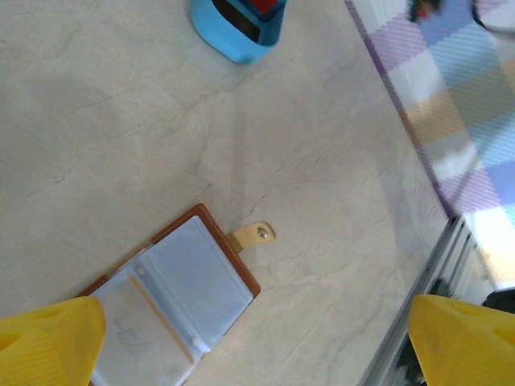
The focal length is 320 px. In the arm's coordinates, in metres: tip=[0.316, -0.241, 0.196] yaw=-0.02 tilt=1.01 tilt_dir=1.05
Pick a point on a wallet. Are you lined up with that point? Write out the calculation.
Wallet: pixel (175, 295)
Going straight down, the gripper lands at: (102, 319)
Error right in the image ≈ 0.050 m
Error up in the image ≈ 0.018 m
Image right, in the arm's axes = (cos(yaw), sin(yaw)) = (cos(-0.02), sin(-0.02)) = (1.000, -0.020)
Image up, in the arm's axes = (-sin(yaw), cos(yaw)) = (0.020, 1.000)
Move = error right · image right + error up · image up = 0.050 · (1.000, -0.020) + 0.018 · (0.020, 1.000) = (0.050, 0.017) m
Target = tip + move = (0.316, -0.241) + (0.050, 0.017) = (0.366, -0.224) m
Distance to move = √(0.050² + 0.017²) = 0.053 m
Lined up (within 0.02 m)? 0.053 ≥ 0.02, so no
